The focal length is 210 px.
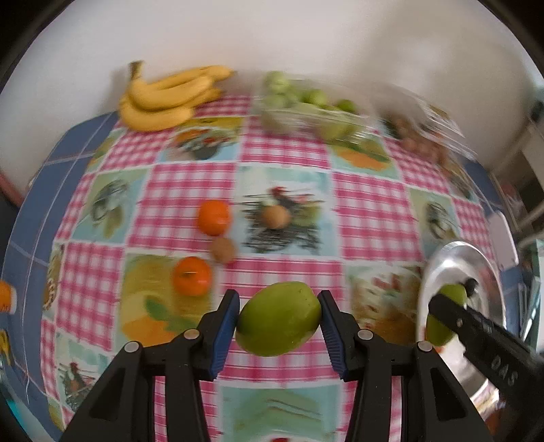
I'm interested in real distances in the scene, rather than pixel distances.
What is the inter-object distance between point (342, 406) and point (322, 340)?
0.08m

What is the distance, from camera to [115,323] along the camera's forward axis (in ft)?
0.54

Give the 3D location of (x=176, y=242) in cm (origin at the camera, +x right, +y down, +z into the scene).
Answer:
(-10.7, 0.4, 20.9)

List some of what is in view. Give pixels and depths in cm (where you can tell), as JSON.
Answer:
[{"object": "green mango", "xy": [278, 318], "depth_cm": 9.6}, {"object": "brown kiwi", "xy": [223, 250], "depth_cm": 19.0}, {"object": "counter", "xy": [85, 142]}]

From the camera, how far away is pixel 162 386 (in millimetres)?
145

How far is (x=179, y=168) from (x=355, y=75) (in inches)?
14.24

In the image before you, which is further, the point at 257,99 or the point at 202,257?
the point at 257,99

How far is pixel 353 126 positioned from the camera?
251 mm

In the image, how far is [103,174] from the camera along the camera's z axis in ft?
0.78

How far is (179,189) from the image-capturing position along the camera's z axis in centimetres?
23.5

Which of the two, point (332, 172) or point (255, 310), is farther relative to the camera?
point (332, 172)

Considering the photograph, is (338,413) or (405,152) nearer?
(338,413)

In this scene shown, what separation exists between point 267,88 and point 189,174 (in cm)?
18.3

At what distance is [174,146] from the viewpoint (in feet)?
0.87

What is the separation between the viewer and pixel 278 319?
9.6 centimetres

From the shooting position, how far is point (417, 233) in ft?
0.79

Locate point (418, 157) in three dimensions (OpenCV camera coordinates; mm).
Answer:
(277, -159, 315)

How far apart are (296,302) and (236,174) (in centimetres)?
19.6
